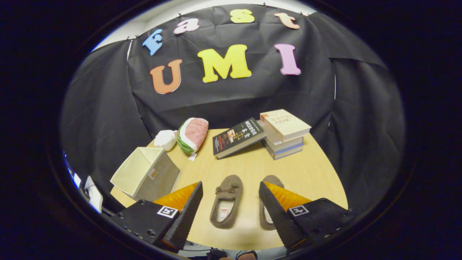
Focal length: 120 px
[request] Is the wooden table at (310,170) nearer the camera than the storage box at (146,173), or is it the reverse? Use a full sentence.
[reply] Of the wooden table at (310,170) and the storage box at (146,173), the shallower in depth is the storage box.
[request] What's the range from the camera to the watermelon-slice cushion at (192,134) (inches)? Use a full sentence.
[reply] The watermelon-slice cushion at (192,134) is at a depth of 23.2 in.
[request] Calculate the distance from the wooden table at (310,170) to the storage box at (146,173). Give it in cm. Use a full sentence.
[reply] From the wooden table at (310,170) to the storage box at (146,173) it is 60.7 cm.
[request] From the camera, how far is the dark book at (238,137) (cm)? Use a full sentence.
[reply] The distance from the camera to the dark book at (238,137) is 54.9 cm.
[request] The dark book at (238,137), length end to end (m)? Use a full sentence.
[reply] The estimated length of the dark book at (238,137) is 0.265 m.
